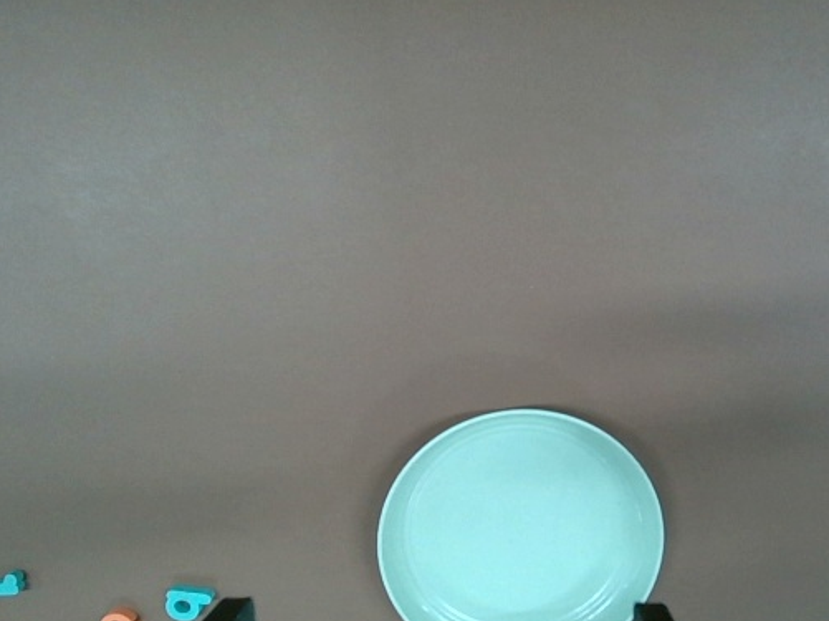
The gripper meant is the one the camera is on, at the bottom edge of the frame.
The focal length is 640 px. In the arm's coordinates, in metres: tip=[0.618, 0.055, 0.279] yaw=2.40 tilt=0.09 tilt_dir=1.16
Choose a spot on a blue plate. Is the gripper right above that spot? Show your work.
Blue plate: at (523, 525)
Spot straight below the gripper: (460, 389)
Error right in the image ≈ 0.044 m
Error up in the image ≈ -0.101 m
Image right, in the arm's axes = (cos(yaw), sin(yaw)) = (cos(2.40), sin(2.40)) = (-0.737, 0.675)
Image up, in the arm's axes = (-sin(yaw), cos(yaw)) = (-0.675, -0.737)
Move = error right × image right + error up × image up = 0.044 × (-0.737, 0.675) + (-0.101) × (-0.675, -0.737) = (0.036, 0.104) m
Goal = tip + move = (0.618, 0.055) + (0.036, 0.104) = (0.654, 0.159) m
Length of the move = √(0.036² + 0.104²) = 0.110 m
Lined up (within 0.02 m)? 0.110 ≥ 0.02, so no
